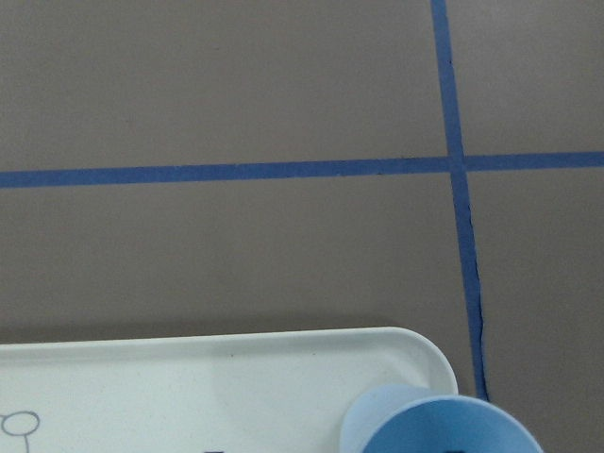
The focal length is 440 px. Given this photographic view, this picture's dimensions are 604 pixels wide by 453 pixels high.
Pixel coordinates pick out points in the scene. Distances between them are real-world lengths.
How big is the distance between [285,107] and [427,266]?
4.93 inches

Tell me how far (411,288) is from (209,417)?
12.8 cm

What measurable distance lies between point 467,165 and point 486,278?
6.8 centimetres

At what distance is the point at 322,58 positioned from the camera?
269 millimetres

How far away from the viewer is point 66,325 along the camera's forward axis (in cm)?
23.6

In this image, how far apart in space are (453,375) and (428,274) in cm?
5.5

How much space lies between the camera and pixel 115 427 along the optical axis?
0.736ft

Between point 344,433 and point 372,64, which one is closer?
point 344,433

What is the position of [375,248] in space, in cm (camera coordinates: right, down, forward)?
(4.2, 1.1, 25.1)

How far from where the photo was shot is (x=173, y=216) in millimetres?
249

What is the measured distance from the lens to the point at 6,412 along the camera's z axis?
222mm

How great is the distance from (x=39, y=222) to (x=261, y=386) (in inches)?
6.03

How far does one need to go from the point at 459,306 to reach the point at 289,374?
0.102 metres

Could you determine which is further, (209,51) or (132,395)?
(209,51)

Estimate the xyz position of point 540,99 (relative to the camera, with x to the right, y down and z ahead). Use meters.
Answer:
(0.147, -0.080, 0.271)

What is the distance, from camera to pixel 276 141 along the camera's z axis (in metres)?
0.259

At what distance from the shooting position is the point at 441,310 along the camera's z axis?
24.7 centimetres

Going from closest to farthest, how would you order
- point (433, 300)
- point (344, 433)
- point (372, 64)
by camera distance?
1. point (344, 433)
2. point (433, 300)
3. point (372, 64)

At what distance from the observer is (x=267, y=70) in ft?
0.874

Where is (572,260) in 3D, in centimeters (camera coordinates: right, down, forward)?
(15.7, 1.9, 25.5)

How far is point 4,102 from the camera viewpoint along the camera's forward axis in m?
0.255

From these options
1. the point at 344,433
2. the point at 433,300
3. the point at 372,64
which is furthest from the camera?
the point at 372,64

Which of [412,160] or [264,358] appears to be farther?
[412,160]
